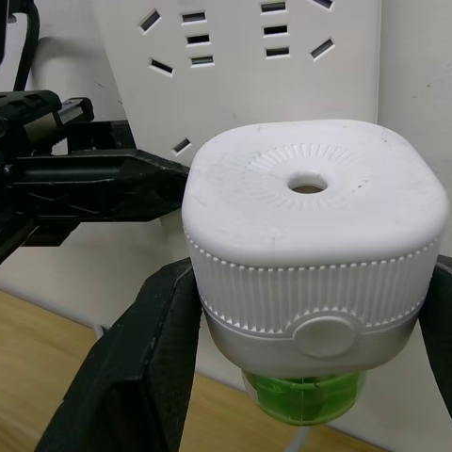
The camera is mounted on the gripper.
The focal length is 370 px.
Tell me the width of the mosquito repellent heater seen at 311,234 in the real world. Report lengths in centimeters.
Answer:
5.1
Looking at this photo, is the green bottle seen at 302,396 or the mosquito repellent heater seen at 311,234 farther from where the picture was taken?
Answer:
green bottle
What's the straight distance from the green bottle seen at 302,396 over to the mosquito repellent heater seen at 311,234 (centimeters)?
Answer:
5.5
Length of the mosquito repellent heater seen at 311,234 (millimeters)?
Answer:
91
